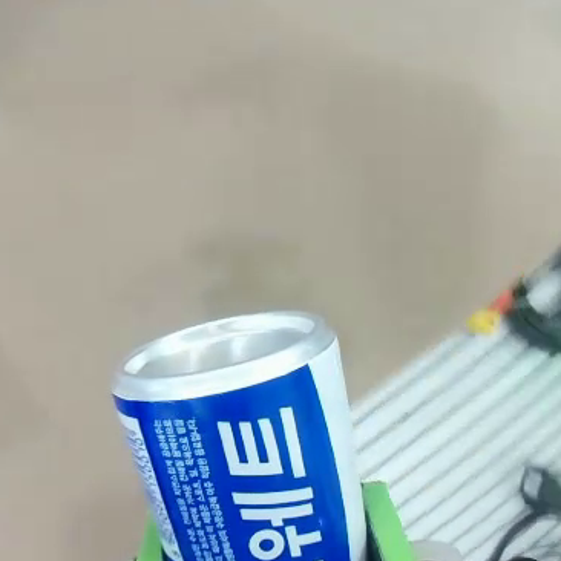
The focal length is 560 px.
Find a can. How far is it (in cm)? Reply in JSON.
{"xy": [232, 403], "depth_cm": 10.8}
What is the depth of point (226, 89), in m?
0.45
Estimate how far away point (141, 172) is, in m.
0.45
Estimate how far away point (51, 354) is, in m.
0.46
